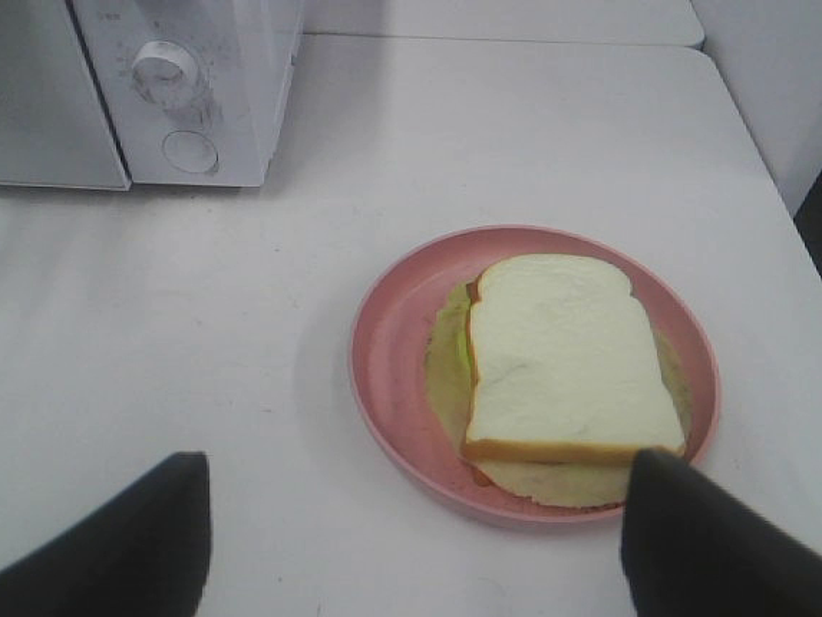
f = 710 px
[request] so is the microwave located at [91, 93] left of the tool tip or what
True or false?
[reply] true
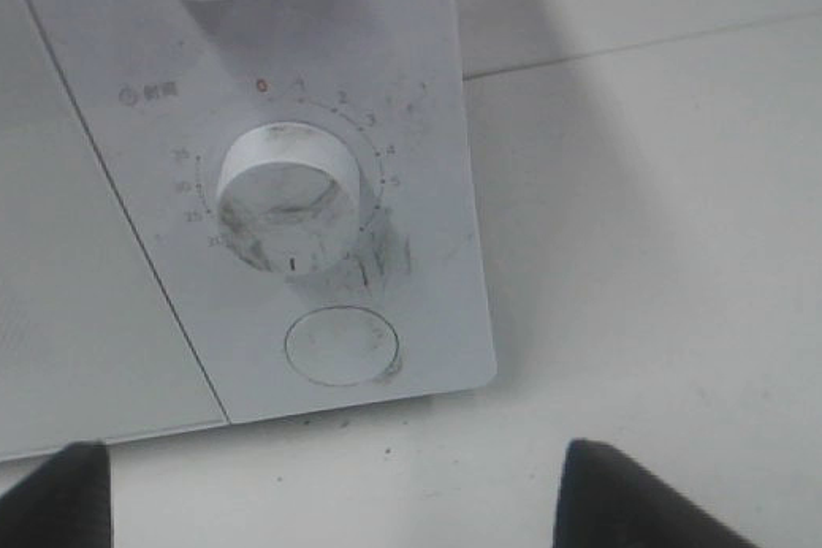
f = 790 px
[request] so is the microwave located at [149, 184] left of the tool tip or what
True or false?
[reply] true
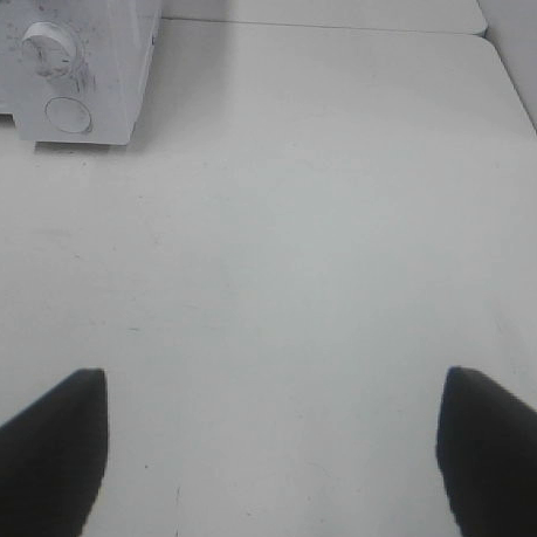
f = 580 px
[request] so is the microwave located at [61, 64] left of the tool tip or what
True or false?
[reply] true
